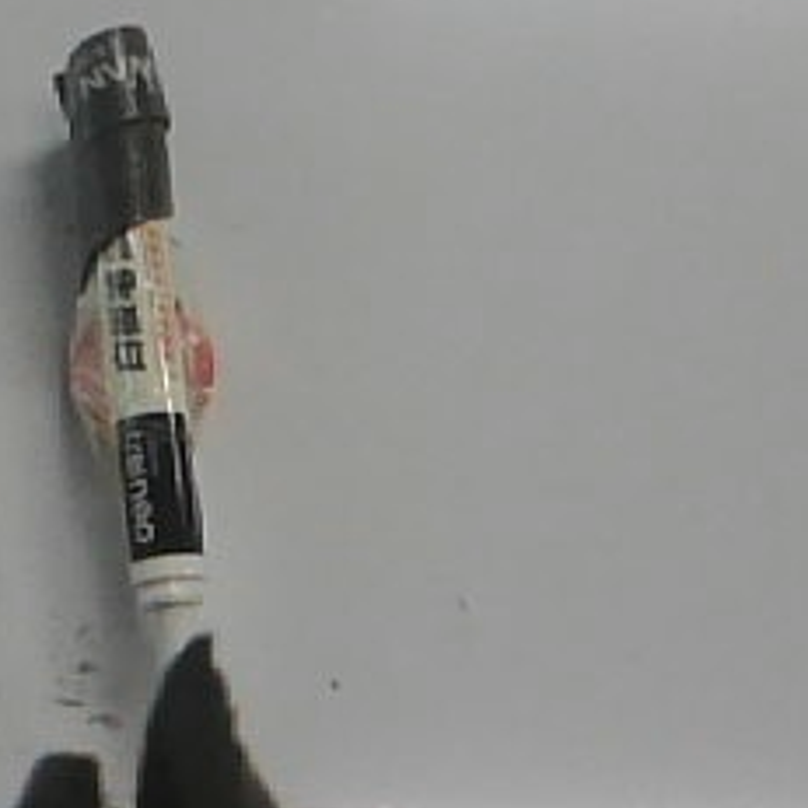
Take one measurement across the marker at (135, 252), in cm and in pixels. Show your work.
Physical size ≈ 12.3 cm
Endpoints: (125, 29), (154, 644)
Apparent size = √((154 − 125)² + (644 − 29)²) = 616 px
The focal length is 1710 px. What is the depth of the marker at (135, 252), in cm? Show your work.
Distance from the camera = focal length × physical size ÷ apparent size = 1710 × 12.3 ÷ 616 = 34.1 cm
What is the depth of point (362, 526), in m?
0.35
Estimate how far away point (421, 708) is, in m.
0.34
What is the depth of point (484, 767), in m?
0.34
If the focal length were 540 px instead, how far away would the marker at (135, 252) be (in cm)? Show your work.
Distance from the camera = focal length × physical size ÷ apparent size = 540 × 12.3 ÷ 616 = 10.8 cm
